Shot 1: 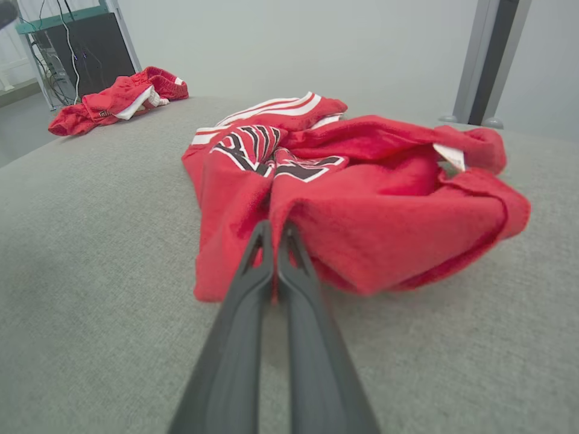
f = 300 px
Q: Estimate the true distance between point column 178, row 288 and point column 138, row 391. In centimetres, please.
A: 6.3 cm
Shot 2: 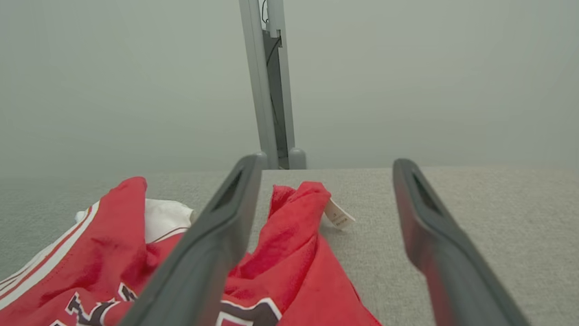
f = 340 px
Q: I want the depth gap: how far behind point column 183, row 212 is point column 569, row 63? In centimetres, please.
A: 26.6 cm
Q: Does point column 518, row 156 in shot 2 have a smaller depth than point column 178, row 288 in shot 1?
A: no
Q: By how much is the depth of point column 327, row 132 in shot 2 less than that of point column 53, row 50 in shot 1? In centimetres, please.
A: 81.5 cm
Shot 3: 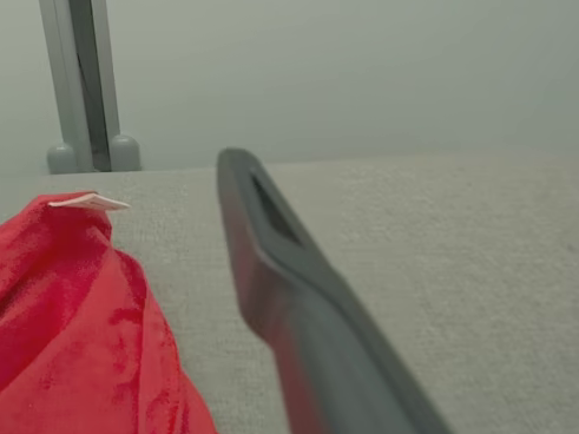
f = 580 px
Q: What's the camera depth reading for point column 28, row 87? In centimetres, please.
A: 66.1 cm
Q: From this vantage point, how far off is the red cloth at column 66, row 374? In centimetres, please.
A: 21.8 cm
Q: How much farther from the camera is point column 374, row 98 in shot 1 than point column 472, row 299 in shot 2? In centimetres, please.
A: 62.5 cm
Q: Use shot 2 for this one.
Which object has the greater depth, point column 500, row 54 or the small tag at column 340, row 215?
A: point column 500, row 54
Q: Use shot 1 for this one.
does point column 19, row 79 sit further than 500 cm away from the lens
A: no
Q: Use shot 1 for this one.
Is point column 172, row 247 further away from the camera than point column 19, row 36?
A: no
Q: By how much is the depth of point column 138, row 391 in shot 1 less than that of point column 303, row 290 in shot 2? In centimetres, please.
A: 4.0 cm
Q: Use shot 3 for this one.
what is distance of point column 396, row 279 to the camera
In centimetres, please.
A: 31.7 cm
